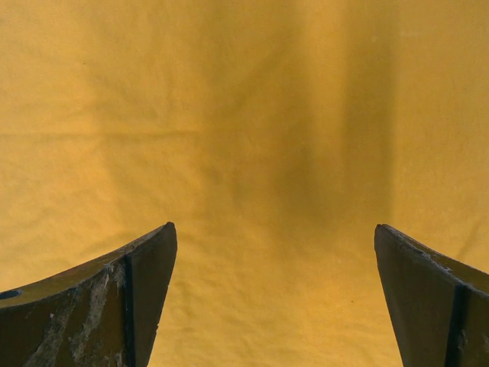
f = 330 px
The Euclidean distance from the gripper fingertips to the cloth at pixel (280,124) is 5.6 centimetres.
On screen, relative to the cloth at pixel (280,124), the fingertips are lower.
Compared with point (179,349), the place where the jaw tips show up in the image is higher.
